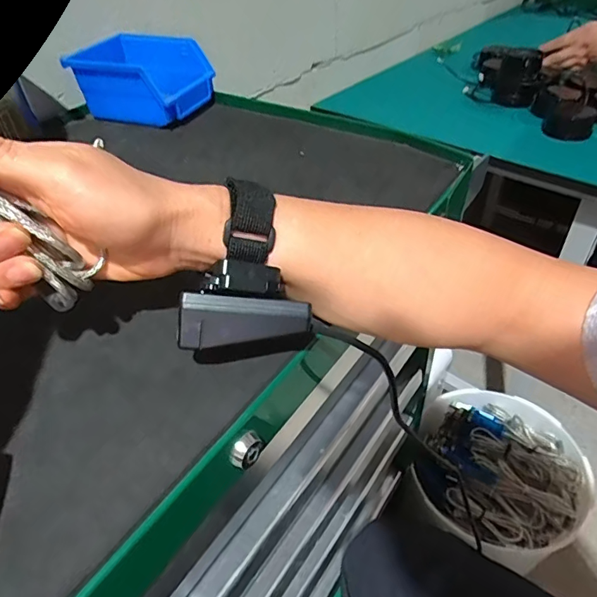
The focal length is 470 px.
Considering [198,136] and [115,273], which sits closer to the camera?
[115,273]

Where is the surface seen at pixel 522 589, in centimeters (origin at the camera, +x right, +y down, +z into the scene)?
(23.7, 30.7, 49.9)

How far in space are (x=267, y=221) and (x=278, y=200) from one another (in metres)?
0.017

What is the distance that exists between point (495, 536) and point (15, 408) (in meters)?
0.736

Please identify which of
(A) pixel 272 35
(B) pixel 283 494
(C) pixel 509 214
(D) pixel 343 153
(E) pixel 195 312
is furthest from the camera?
(C) pixel 509 214

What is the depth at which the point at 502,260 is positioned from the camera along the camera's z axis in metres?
0.285

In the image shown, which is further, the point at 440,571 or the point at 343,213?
the point at 440,571

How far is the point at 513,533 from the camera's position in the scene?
0.734 m

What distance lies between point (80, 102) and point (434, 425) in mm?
801

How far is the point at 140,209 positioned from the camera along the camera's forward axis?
0.750 ft

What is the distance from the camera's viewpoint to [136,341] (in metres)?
0.302

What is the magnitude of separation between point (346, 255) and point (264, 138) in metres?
0.309

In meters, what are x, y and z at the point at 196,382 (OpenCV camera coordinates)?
(-0.058, 0.048, 0.268)

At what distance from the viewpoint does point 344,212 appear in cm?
27.8

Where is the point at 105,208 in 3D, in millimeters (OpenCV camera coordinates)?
(-91, -43, 223)

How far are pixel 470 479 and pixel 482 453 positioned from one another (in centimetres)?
5.7

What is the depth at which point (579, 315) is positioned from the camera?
258 millimetres

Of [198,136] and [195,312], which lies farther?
[198,136]

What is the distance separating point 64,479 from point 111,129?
45.8 centimetres

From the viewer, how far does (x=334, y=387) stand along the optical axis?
0.422 m

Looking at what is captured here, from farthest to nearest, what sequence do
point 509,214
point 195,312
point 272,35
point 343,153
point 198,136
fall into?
1. point 509,214
2. point 272,35
3. point 198,136
4. point 343,153
5. point 195,312

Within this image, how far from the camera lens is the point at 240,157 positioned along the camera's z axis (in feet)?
1.683

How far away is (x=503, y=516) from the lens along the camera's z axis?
747 mm
